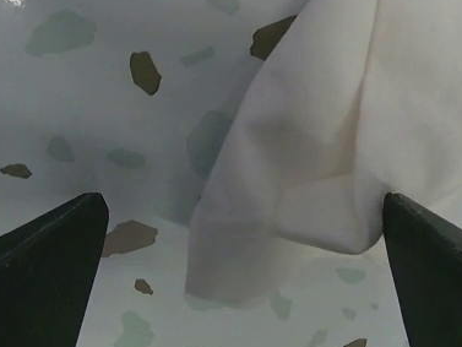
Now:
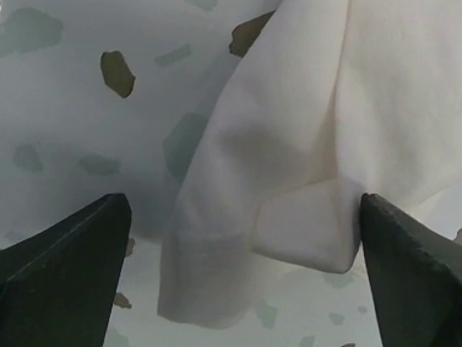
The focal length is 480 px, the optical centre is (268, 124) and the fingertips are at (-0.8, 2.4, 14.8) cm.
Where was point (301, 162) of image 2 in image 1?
[325, 153]
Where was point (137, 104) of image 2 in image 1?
[163, 102]
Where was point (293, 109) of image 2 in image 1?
[319, 103]
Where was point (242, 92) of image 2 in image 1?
[270, 84]
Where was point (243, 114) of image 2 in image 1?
[271, 105]
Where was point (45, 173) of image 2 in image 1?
[77, 164]
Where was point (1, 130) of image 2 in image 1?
[38, 123]
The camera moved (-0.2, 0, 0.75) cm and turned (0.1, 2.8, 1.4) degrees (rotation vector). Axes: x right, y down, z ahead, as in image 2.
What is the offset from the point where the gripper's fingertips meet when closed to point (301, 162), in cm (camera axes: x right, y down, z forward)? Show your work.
Same point in image 1: (325, 153)
Lens distortion: small
With the camera's turn undone = (325, 153) rotated by (-0.1, -2.8, -1.4) degrees = (302, 153)
Shift in y = 153 − 162 = -9 px, too small to triangulate
Depth ≈ 14.8 cm
Right of the camera = (x − centre x) × depth ÷ focal length = (301 − 268) × 14.8 ÷ 480 = 1.0 cm
Down from the camera = (y − centre y) × depth ÷ focal length = (162 − 124) × 14.8 ÷ 480 = 1.2 cm
Offset = (right, down, depth) − fingertips = (1.0, 1.2, 14.8) − (-0.8, 2.4, 14.8) = (1.8, -1.2, 0.0) cm
Between the fingers? maybe
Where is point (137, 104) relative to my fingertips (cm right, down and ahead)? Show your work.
Same point in image 1: (163, 102)
Lens distortion: small
With the camera's turn undone = (163, 102) rotated by (-0.1, -2.8, -1.4) degrees = (138, 105)
Shift in x = 138 − 137 = 1 px, too small to triangulate
Depth ≈ 14.0 cm
Right of the camera = (x − centre x) × depth ÷ focal length = (137 − 268) × 14.0 ÷ 480 = -3.8 cm
Down from the camera = (y − centre y) × depth ÷ focal length = (104 − 124) × 14.0 ÷ 480 = -0.6 cm
Offset = (right, down, depth) − fingertips = (-3.8, -0.6, 14.0) − (-0.8, 2.4, 14.8) = (-3.0, -3.0, -0.8) cm
Between the fingers? no
